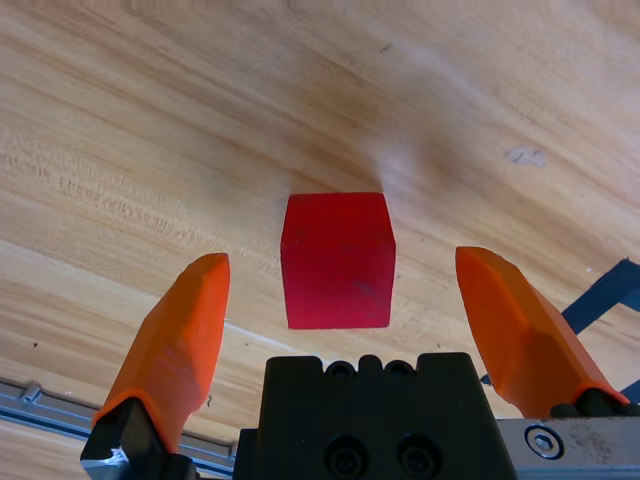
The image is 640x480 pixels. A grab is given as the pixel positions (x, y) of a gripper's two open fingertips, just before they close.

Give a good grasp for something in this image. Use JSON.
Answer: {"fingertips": [[264, 247], [409, 241]]}

